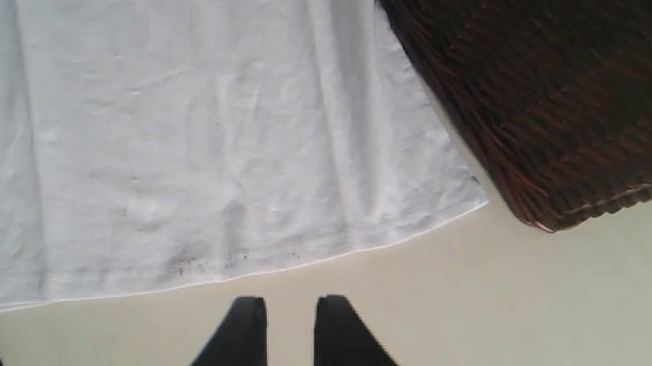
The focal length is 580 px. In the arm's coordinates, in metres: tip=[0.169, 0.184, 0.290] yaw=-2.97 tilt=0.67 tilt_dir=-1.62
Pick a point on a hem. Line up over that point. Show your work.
Hem: at (266, 269)
Where the gripper would land: (204, 347)
Error right in the picture ≈ 0.042 m
Error up in the picture ≈ 0.055 m
Picture right, in the arm's axes = (cos(yaw), sin(yaw)) = (cos(-2.97), sin(-2.97)) = (-0.985, -0.171)
Picture up, in the arm's axes = (-sin(yaw), cos(yaw)) = (0.171, -0.985)
Move = error right · picture right + error up · picture up = 0.042 · (-0.985, -0.171) + 0.055 · (0.171, -0.985) = (-0.032, -0.061) m
Goal = tip + move = (0.169, 0.184) + (-0.032, -0.061) = (0.137, 0.123) m
Length of the move = √((-0.032)² + (-0.061)²) = 0.069 m
Lined up before moving (within 0.02 m)? 0.069 ≥ 0.02, so no
